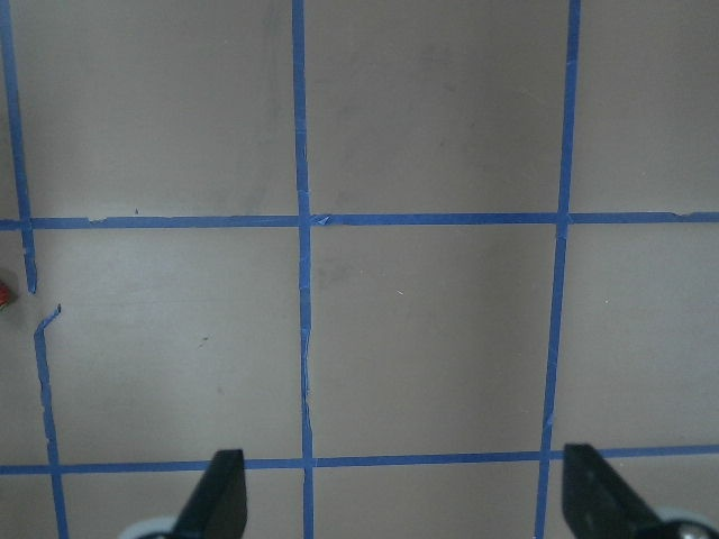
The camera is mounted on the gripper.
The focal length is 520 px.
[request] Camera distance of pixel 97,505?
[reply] 0.507 m
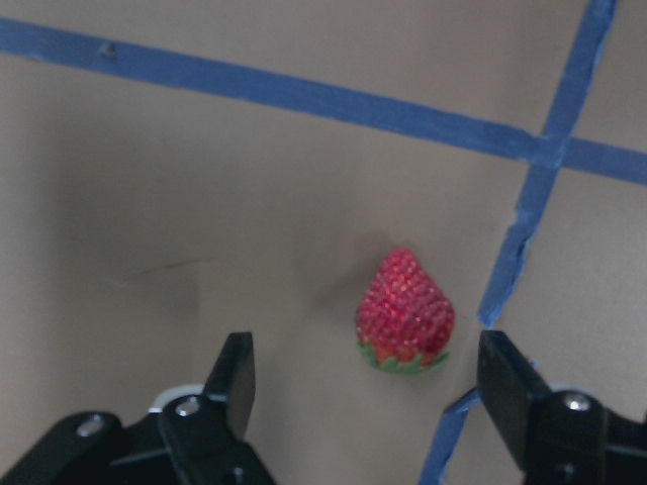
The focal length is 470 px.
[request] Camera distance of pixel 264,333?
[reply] 0.164 m
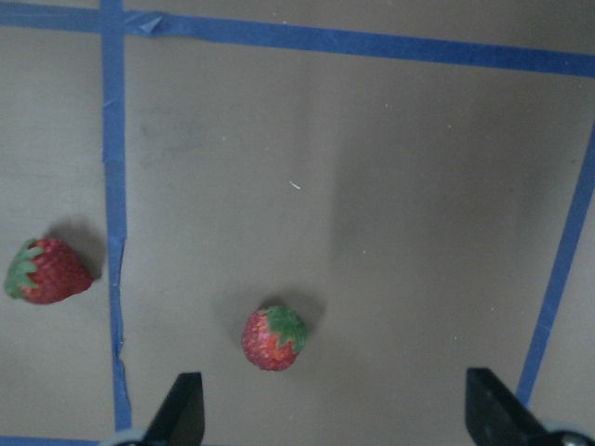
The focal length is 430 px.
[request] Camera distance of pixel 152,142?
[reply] 0.205 m
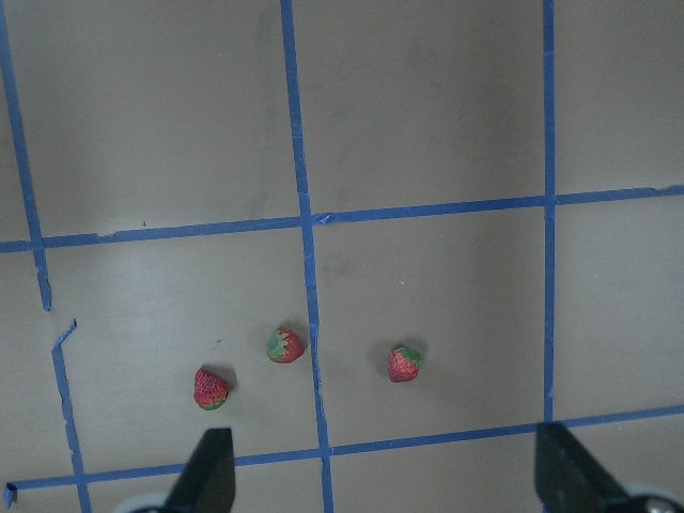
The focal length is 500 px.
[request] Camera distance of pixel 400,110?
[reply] 0.449 m
